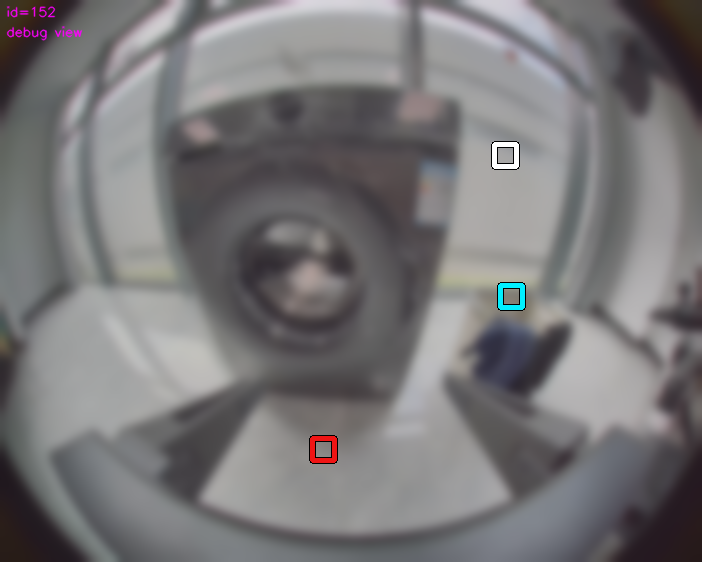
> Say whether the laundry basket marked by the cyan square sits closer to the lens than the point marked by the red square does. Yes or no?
no
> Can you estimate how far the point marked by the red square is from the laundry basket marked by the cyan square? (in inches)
about 34.8 inches
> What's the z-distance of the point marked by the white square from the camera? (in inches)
about 33.9 inches
